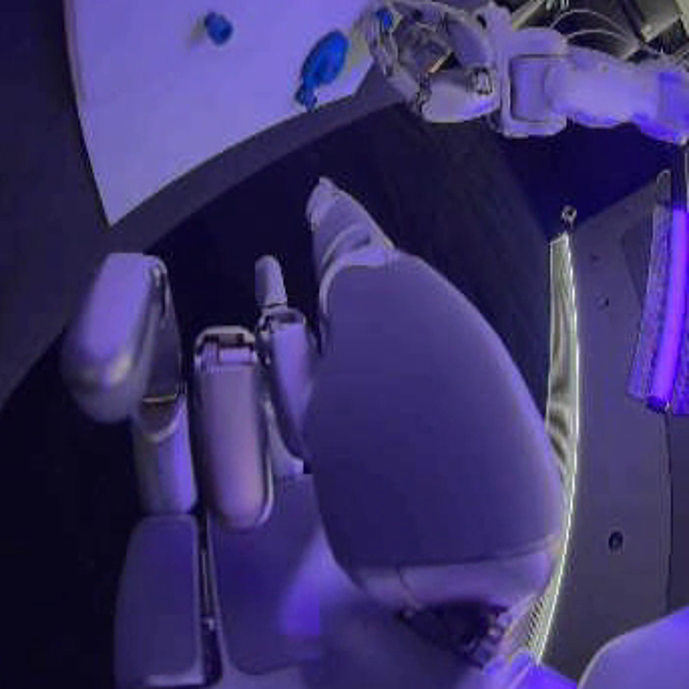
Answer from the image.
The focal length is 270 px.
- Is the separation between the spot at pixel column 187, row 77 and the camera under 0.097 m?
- no
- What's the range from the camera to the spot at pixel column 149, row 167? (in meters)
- 0.161 m
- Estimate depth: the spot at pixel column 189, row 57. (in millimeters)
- 111 mm
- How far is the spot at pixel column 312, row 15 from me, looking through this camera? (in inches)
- 6.2 in
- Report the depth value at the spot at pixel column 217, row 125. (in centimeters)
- 19.4 cm
